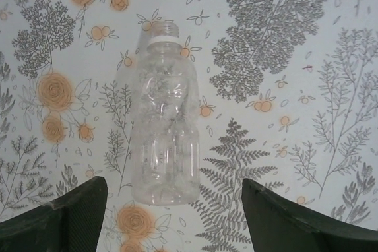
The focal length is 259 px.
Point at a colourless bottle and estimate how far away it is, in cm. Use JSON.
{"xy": [164, 124], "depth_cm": 27.4}
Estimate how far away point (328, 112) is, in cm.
25.2
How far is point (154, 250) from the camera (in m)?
0.314
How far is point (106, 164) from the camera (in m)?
0.293
